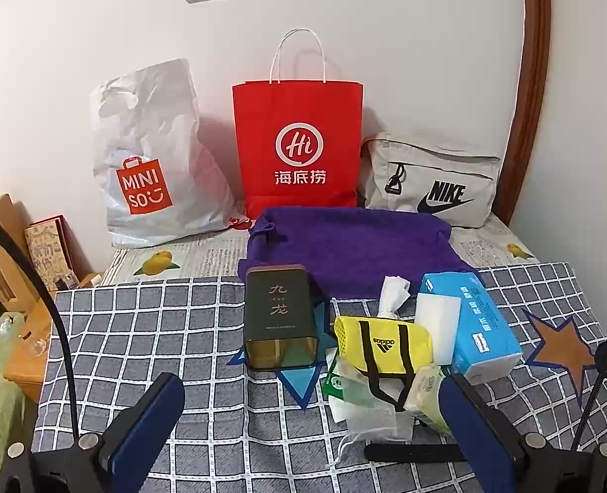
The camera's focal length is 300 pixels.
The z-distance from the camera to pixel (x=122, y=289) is 41 centimeters.
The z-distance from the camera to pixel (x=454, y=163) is 58 centimeters.
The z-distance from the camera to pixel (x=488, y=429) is 6 centimeters.
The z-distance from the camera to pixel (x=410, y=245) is 54 centimeters.
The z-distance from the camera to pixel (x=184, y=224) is 52 centimeters.
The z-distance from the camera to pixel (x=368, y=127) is 67 centimeters.
